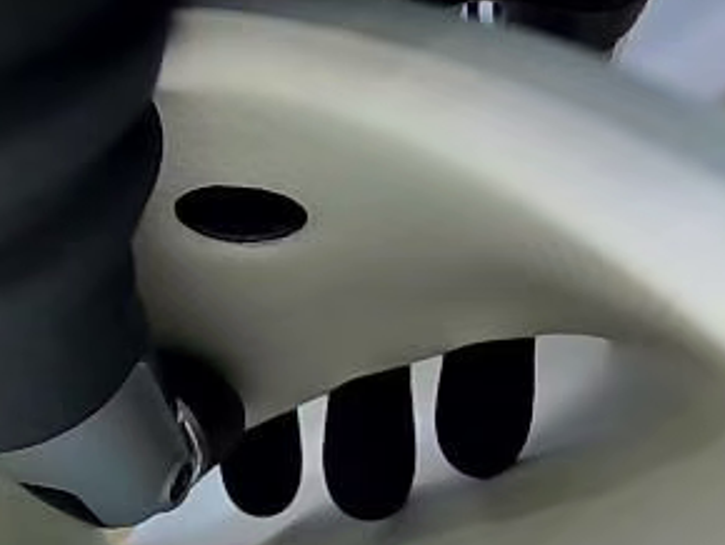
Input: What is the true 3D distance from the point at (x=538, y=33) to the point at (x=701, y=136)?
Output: Estimated: 27 mm.
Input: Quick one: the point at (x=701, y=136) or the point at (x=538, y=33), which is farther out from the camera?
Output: It's the point at (x=538, y=33).
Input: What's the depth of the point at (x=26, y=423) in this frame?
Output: I'd estimate 79 mm.
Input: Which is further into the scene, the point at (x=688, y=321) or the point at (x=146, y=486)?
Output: Probably the point at (x=146, y=486).
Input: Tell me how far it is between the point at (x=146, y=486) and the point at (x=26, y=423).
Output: I get 24 mm.
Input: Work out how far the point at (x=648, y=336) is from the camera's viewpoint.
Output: Somewhere near 120 mm.
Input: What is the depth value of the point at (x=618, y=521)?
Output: The point at (x=618, y=521) sits about 114 mm away.
